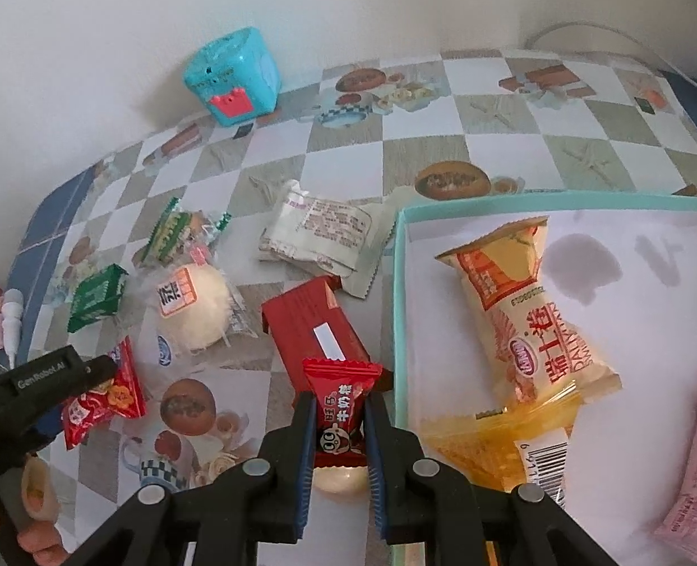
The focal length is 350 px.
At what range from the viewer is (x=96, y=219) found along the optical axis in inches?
14.36

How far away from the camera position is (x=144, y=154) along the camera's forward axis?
1.289 ft

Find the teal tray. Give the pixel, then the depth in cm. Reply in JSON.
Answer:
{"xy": [399, 308], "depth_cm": 16.9}

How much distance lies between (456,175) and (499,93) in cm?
12.3

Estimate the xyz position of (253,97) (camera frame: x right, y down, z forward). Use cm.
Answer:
(-9.6, -19.5, 31.4)

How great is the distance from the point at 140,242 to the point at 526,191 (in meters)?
0.348

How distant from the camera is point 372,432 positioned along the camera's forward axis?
0.094 meters

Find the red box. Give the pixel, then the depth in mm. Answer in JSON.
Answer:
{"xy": [313, 337], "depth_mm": 178}

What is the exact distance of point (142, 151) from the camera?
39.8cm

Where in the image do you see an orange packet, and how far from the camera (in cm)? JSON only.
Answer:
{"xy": [492, 448], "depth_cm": 11.8}

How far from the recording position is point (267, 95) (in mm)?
322

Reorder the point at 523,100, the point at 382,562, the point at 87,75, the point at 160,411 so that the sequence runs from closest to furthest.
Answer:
the point at 382,562, the point at 160,411, the point at 523,100, the point at 87,75

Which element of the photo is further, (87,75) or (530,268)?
(87,75)

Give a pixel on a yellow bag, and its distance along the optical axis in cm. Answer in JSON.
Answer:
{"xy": [521, 308], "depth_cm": 14.0}

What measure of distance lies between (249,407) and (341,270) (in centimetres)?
10.3

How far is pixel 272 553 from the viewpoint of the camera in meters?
0.151

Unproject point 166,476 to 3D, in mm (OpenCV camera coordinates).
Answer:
(-127, 133, 188)

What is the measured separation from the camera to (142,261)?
0.948ft

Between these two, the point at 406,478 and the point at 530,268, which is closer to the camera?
the point at 406,478

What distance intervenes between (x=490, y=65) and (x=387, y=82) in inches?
4.36

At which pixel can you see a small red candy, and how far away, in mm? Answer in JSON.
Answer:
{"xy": [341, 409], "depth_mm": 109}

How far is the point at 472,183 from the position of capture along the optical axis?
227 mm
